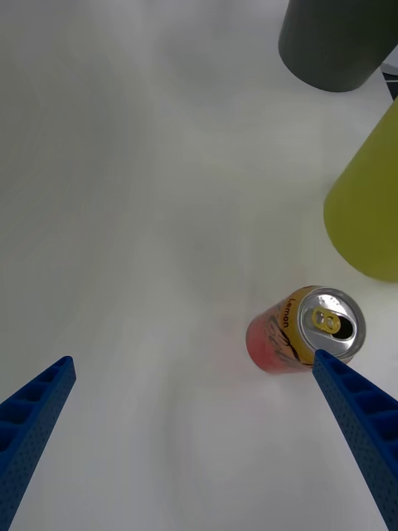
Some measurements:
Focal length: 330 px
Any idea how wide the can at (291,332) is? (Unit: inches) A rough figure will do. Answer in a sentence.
Side to side, the width of the can at (291,332) is about 2 in.
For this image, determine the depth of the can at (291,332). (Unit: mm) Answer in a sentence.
In camera coordinates, the can at (291,332) has a depth of 241 mm.
